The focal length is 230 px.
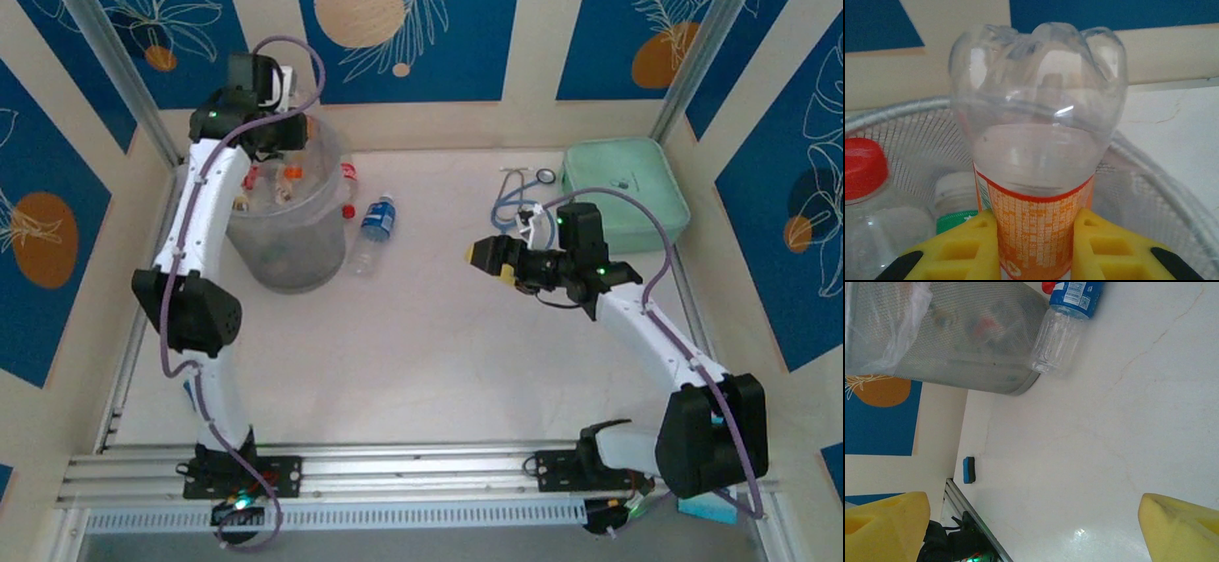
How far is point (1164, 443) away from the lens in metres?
0.234

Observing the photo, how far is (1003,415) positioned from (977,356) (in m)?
0.203

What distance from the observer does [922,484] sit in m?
0.765

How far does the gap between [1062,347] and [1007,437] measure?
229 millimetres

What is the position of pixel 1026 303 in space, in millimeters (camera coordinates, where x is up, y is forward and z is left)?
(191, 367, 7)

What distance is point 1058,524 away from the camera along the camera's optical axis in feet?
1.128

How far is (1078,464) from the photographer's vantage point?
1.063 feet

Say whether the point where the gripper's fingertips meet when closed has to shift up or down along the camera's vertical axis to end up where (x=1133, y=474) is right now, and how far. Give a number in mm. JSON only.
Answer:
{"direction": "down", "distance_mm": 25}

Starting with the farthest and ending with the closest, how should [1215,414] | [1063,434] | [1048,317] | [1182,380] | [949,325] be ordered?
[1063,434] → [1048,317] → [949,325] → [1182,380] → [1215,414]

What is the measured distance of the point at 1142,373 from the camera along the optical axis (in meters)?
0.262

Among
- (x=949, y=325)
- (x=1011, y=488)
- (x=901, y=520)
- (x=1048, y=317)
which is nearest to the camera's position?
(x=901, y=520)

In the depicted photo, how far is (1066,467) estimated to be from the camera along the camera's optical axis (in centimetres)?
34.4

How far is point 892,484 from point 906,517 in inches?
29.94

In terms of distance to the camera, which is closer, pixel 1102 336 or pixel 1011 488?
pixel 1102 336

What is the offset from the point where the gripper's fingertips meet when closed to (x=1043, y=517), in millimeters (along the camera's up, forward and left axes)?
(-121, 279, -19)

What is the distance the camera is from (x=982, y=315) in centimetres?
32.0

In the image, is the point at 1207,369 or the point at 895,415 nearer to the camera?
the point at 1207,369

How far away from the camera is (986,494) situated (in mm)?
550

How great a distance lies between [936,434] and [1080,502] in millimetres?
594

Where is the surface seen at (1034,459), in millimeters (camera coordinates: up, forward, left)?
(-67, 410, -7)

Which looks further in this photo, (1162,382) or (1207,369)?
(1162,382)

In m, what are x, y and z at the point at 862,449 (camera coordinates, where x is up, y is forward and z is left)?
(-0.078, 0.653, 0.484)

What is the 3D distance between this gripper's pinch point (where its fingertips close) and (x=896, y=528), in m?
0.049

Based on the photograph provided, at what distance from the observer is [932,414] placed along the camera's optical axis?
746mm

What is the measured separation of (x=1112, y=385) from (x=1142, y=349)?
54 mm

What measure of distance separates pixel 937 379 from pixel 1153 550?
0.347 metres

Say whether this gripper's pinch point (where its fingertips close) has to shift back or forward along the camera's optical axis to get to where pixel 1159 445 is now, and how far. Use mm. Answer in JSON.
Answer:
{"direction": "forward", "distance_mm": 145}
